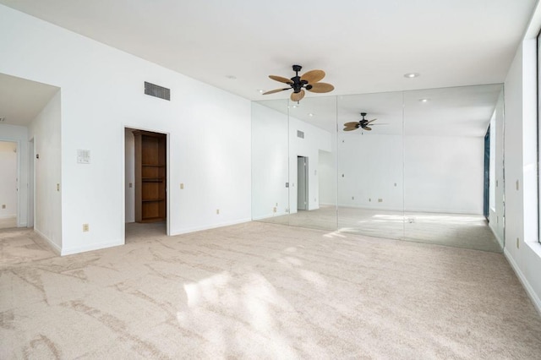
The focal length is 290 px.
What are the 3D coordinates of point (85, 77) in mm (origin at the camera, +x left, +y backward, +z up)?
(2755, -4273, 1532)

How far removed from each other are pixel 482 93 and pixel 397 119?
4.74 ft

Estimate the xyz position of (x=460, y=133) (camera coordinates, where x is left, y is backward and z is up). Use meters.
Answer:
(-3.63, -5.49, 0.90)

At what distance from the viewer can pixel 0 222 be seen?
7.25m

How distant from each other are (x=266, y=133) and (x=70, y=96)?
438 cm

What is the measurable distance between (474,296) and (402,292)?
26.4 inches

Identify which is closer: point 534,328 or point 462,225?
point 534,328

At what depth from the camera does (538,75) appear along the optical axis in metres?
3.20

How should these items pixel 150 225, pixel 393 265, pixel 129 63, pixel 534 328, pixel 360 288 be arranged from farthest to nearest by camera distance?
pixel 150 225 → pixel 129 63 → pixel 393 265 → pixel 360 288 → pixel 534 328

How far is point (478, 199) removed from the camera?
5.36 metres

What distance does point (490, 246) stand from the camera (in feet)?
15.6

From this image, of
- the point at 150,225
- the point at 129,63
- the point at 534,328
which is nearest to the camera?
the point at 534,328

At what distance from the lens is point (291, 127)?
7320mm

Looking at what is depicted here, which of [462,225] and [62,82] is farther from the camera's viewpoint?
[462,225]

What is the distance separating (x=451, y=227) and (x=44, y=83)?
698cm

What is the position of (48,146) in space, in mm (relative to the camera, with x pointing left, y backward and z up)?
(3633, -4691, 547)

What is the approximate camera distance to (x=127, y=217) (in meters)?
7.49

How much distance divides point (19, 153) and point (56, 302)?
6.02 metres

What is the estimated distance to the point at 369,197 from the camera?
5965mm

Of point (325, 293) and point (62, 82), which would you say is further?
point (62, 82)

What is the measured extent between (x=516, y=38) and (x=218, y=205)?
5.73m

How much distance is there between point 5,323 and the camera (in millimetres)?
2221

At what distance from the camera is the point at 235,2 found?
3197 millimetres
